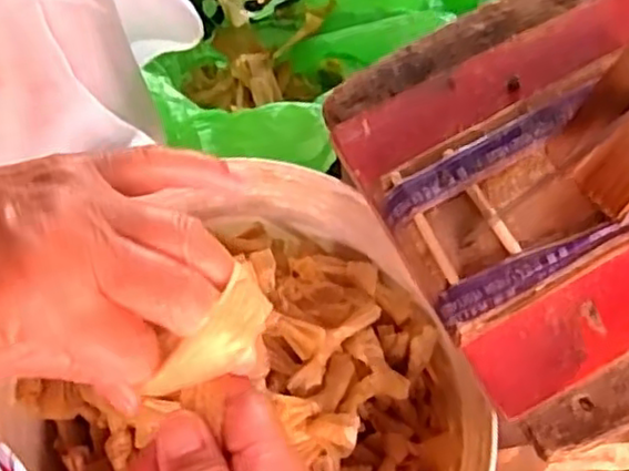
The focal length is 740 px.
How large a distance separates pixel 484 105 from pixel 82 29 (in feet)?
0.853

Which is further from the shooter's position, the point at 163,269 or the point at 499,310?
the point at 499,310

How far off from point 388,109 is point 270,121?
255mm

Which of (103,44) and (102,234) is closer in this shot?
(102,234)

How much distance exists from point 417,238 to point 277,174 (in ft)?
0.480

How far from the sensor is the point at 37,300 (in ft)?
0.785

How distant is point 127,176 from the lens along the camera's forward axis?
0.910ft

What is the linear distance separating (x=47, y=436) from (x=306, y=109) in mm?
335

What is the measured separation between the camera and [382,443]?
1.545ft

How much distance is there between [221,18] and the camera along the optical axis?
83.4 centimetres

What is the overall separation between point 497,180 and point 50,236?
209mm

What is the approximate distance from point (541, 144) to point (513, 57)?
6.2 cm

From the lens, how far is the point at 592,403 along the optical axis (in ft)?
1.147

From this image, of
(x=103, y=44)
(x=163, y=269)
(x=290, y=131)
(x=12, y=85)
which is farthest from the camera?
(x=290, y=131)

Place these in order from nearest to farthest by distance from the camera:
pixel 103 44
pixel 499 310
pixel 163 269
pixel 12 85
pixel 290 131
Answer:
pixel 163 269, pixel 499 310, pixel 12 85, pixel 103 44, pixel 290 131

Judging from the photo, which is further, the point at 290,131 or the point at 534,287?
the point at 290,131

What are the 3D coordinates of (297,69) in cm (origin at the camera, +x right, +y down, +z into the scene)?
(-1.8, -17.9, 80.8)

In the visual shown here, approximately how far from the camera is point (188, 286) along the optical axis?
0.829 ft

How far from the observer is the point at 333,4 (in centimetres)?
78.6

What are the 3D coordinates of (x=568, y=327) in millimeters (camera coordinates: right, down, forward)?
(121, 44, 352)

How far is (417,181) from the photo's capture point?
1.151 ft

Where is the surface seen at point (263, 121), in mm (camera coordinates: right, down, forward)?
(-43, -96, 627)

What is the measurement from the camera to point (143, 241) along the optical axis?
0.257 metres
